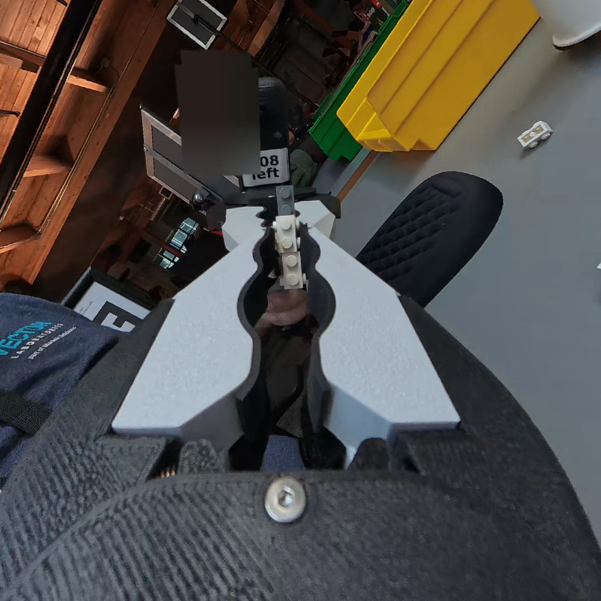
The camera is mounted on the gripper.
Seen from the camera, the dark grey plate at 283,200 lies at a depth of 15.6 centimetres.
Relative to the camera, the loose white brick at 534,133 sits at a depth of 22.2 centimetres.
Comparing the surface at 116,124 and the surface at 536,166, the more distant object is the surface at 116,124.
The depth of the surface at 63,7 is 309.5 centimetres.
